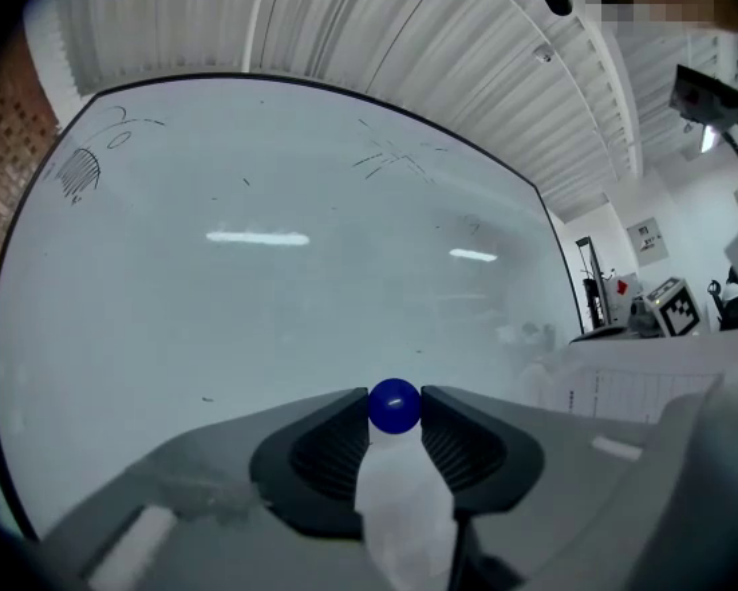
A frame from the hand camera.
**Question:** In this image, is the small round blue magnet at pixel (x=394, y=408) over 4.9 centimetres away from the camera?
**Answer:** yes

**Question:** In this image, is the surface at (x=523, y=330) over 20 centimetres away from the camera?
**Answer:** yes

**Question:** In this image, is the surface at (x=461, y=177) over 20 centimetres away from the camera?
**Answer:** yes

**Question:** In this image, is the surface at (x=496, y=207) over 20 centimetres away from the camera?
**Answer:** yes

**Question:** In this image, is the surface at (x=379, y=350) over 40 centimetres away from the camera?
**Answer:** no

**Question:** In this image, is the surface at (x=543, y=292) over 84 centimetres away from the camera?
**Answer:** no

